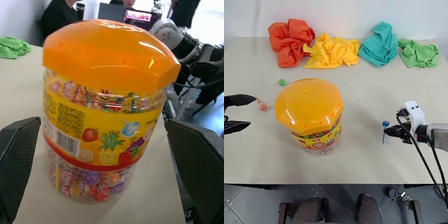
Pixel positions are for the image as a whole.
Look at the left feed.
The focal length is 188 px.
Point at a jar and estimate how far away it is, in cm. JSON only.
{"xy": [103, 120], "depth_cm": 15.9}
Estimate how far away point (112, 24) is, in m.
0.172
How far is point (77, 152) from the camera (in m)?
0.184
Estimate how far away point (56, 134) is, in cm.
18.9
